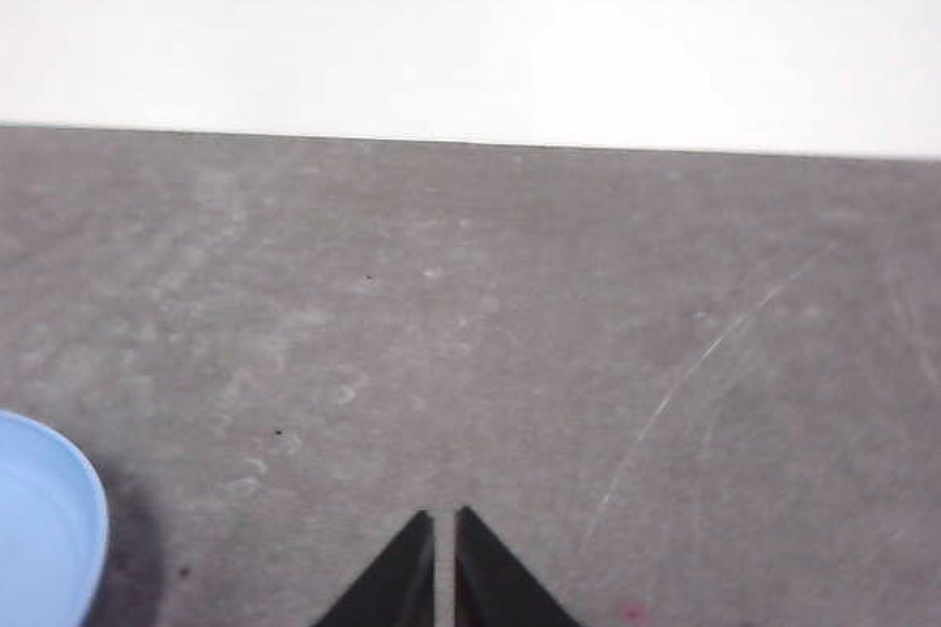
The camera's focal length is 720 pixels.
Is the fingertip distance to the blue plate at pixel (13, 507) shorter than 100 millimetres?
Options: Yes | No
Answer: No
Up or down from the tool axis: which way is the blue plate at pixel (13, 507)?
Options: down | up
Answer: down
